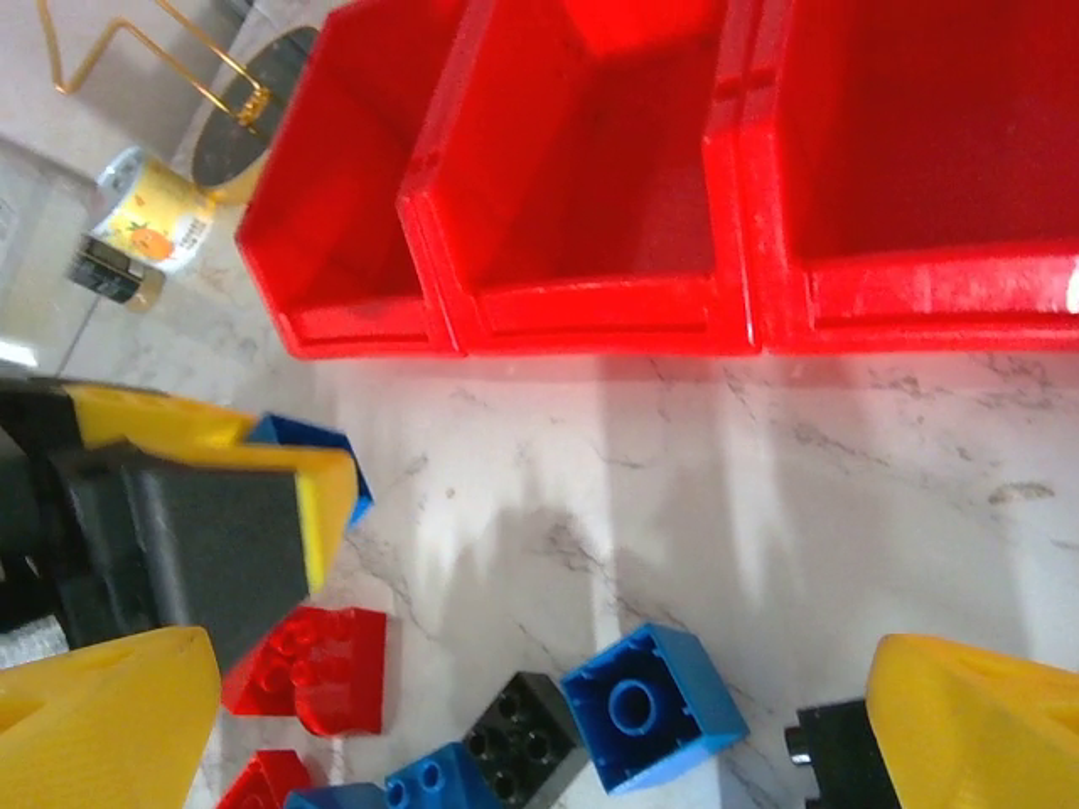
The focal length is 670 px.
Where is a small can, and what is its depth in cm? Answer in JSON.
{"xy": [152, 211], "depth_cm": 48.7}
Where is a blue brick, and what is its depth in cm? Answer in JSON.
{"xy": [444, 779], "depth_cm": 21.5}
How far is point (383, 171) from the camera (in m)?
0.369
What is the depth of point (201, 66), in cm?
70.2
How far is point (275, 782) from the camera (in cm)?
25.7
